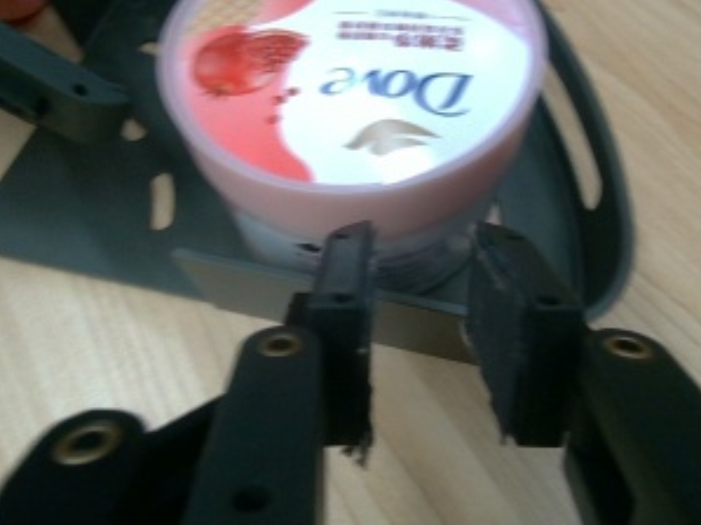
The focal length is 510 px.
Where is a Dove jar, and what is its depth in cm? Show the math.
Position in the image: (350, 71)
Endpoints: (179, 126), (523, 126)
Size in pixels = 523 − 179 = 344 px
Real size ≈ 7.9 cm
Distance = focal length × real size ÷ size in pixels = 510 × 7.9 ÷ 344 = 11.7 cm
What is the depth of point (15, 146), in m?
0.208
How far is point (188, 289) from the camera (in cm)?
17.6
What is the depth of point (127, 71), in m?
0.225
